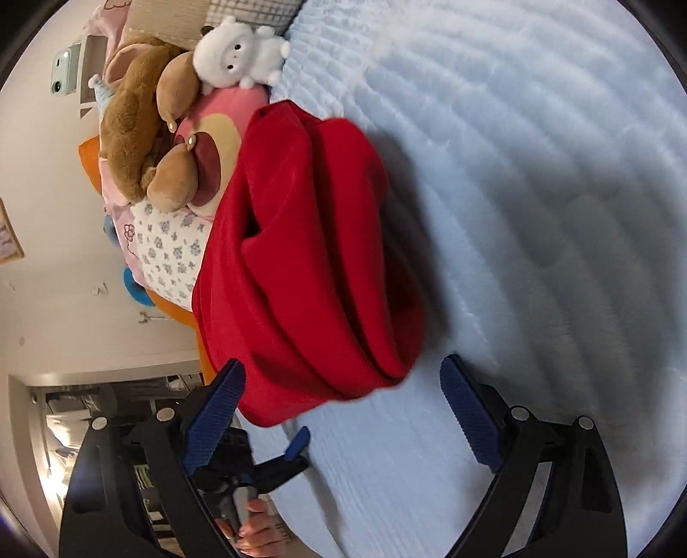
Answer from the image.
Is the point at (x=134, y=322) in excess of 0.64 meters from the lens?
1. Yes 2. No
1
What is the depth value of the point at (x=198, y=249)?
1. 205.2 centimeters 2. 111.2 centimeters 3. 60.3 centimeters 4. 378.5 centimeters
3
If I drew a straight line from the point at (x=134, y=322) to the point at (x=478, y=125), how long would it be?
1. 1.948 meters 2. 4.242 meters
1
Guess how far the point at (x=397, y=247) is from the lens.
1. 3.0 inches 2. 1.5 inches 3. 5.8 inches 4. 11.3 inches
3
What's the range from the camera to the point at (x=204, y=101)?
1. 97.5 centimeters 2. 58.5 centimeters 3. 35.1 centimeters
3
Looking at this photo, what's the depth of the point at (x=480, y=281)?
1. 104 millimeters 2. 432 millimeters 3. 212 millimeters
1
